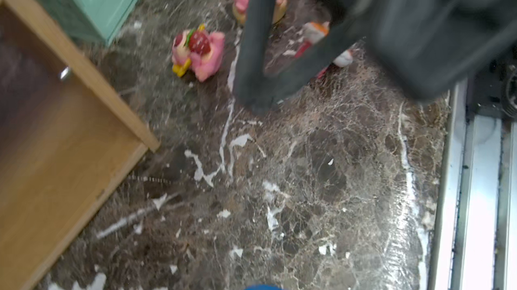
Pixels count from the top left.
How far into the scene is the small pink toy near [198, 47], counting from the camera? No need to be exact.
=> 27 centimetres.
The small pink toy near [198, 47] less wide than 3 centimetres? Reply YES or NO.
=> NO.
